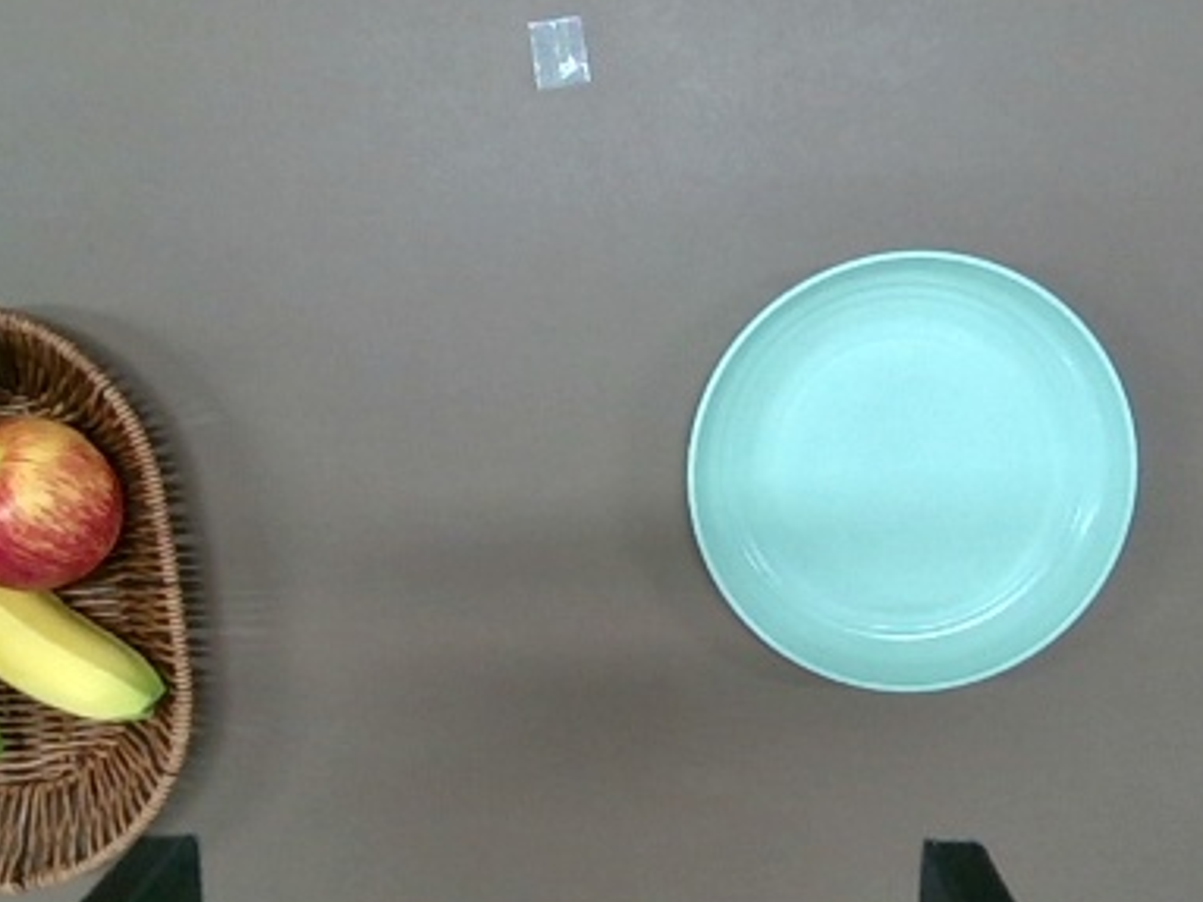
Please tell me the depth of the brown wicker basket located at <70, 793> as seen from the camera. Measure in centimetres. Use a full sentence.
The z-distance from the camera to the brown wicker basket located at <70, 793> is 57.7 centimeters.
The pale mint plate located at <915, 432> less wide than 47 centimeters? True or false?
true
Can you tell how far the pale mint plate located at <915, 432> is from the camera? Measure in centimetres. Use a full sentence.
The pale mint plate located at <915, 432> is at a depth of 55.4 centimeters.
Tell me how far into the scene the red apple located at <20, 510> sits, measured from the camera. Measure in centimetres. Use a full sentence.
The distance between the lens and the red apple located at <20, 510> is 50.9 centimeters.
